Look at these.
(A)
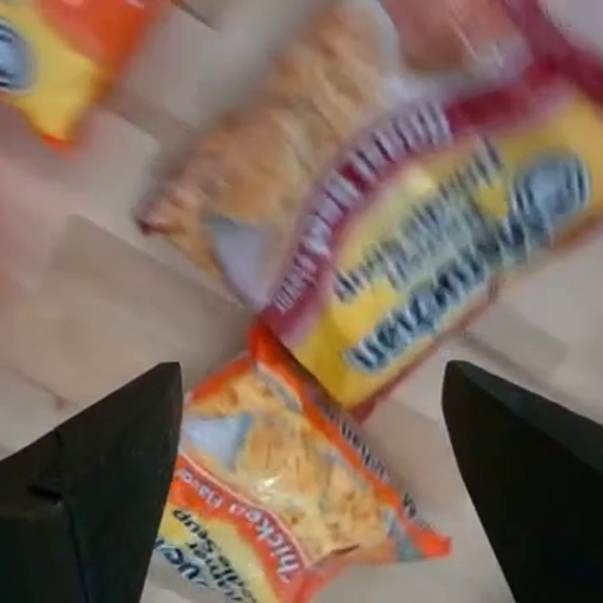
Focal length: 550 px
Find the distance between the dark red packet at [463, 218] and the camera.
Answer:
It's roughly 6.7 inches from the lens.
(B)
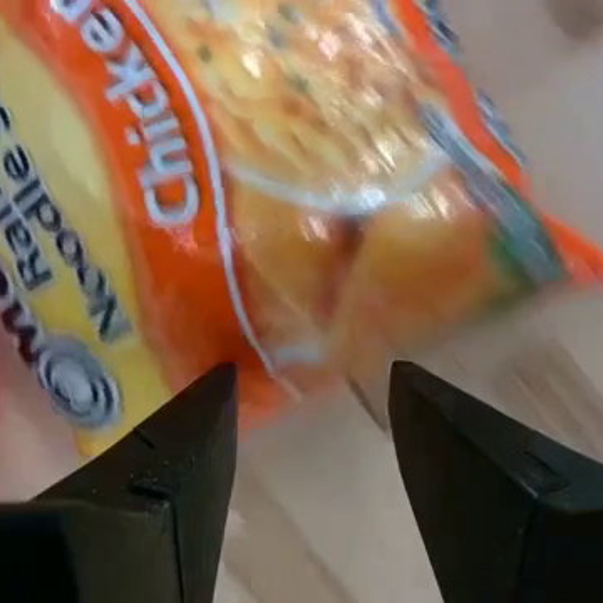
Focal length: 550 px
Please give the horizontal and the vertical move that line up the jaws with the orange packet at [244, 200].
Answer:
Move 0.6 inches to the left and 1.5 inches up to align with the orange packet at [244, 200].
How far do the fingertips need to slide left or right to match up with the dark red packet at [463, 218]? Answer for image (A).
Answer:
My estimate is 1.9 inches to the right.
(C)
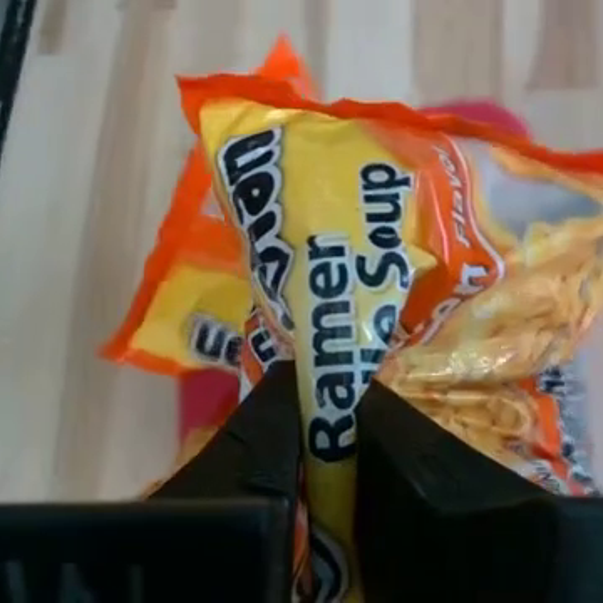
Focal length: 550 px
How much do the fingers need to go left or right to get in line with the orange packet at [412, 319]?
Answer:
Probably 0.6 inches to the right.
